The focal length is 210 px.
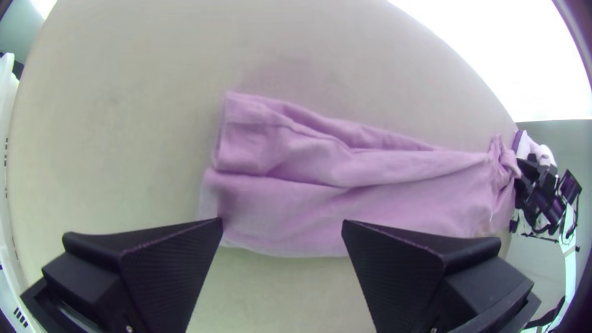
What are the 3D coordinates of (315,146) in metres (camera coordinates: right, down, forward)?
(0.021, -0.015, 0.130)

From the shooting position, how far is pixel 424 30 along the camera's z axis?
199 millimetres

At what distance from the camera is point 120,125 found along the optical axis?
4.75 inches

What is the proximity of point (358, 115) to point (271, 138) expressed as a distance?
87 millimetres

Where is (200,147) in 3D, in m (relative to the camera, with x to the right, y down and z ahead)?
(-0.055, -0.016, 0.138)

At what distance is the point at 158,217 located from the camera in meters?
0.131

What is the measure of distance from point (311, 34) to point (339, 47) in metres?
0.028

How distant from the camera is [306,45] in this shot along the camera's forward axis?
15.5cm

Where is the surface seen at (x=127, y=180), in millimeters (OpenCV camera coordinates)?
(-110, 7, 124)

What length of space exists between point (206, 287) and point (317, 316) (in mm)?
108

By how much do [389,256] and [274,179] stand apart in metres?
0.080

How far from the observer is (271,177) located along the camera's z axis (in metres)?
0.130

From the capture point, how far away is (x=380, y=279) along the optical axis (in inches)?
2.80

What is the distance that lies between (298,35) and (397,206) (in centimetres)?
16.7

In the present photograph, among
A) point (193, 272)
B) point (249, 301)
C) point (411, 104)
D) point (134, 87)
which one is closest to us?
point (193, 272)

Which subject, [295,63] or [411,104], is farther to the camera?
[411,104]

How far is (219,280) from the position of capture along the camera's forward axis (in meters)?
0.143

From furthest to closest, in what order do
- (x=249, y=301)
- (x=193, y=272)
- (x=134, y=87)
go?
(x=249, y=301), (x=134, y=87), (x=193, y=272)

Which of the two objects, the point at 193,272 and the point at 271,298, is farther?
the point at 271,298

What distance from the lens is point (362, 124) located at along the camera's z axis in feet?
0.547

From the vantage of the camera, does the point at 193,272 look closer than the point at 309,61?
Yes

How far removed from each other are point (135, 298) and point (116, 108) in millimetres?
139

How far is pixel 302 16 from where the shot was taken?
6.03 inches
